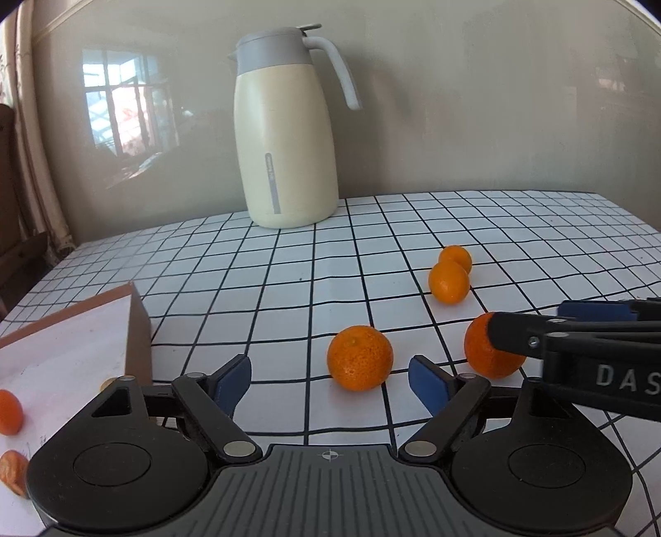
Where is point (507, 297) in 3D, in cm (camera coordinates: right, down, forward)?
(15.5, 1.0, 24.0)

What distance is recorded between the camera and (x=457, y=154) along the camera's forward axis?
0.480 m

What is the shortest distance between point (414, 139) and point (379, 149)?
6.4 centimetres

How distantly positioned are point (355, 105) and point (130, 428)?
0.392 meters

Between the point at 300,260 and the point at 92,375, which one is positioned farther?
the point at 300,260

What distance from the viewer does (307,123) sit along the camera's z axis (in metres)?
0.347

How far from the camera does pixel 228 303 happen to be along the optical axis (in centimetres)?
27.7

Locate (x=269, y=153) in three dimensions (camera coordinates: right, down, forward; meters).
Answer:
(-0.075, -0.162, 0.349)

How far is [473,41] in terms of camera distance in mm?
367

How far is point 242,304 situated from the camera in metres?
0.273

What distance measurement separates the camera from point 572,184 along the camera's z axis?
1.621ft

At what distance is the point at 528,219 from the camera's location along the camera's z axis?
14.71 inches

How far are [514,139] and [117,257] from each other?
728mm

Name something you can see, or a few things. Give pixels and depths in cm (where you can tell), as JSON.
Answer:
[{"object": "cream thermos jug", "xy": [285, 136], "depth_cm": 34.3}, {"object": "white tray", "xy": [62, 351]}]

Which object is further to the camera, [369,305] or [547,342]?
[369,305]

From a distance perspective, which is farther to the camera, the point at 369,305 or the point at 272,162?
the point at 272,162

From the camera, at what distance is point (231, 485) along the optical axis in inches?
1.89

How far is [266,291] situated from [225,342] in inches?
2.82
